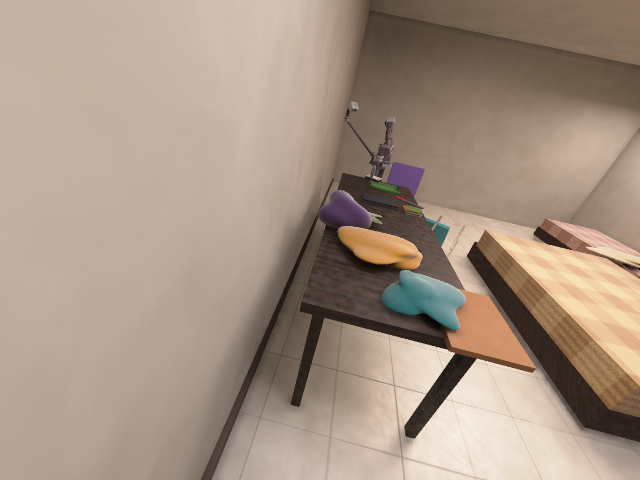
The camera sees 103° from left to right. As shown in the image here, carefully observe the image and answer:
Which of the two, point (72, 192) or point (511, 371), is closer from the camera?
point (72, 192)

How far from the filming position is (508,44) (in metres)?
3.81

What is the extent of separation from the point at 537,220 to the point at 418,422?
5.39 m

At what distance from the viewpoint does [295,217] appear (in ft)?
5.65

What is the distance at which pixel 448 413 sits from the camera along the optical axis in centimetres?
146.8

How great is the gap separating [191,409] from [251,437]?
0.64 metres

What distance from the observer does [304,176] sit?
66.09 inches

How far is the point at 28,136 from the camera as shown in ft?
0.71

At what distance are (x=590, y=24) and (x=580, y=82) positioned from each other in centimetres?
139.7

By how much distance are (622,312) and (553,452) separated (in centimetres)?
130.5

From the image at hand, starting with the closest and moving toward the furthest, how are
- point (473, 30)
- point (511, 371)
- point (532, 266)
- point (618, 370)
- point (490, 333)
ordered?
point (490, 333)
point (618, 370)
point (511, 371)
point (532, 266)
point (473, 30)

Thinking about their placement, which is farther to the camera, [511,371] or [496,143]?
[496,143]

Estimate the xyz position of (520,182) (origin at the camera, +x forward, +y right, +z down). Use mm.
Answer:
(4654, 3682, -1056)

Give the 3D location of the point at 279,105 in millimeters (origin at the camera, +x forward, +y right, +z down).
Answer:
(837, -134, -444)

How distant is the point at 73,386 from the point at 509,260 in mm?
3036

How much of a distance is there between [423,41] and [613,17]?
209.8cm

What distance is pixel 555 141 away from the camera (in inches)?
168.57

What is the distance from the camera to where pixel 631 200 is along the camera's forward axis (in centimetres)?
388.9

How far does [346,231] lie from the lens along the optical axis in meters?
1.33

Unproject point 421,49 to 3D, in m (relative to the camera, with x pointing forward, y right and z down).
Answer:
(3.991, 1.598, -3.000)

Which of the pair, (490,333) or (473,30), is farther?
(473,30)

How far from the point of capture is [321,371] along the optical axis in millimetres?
1542

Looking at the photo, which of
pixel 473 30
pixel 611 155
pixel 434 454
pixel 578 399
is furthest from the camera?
pixel 611 155
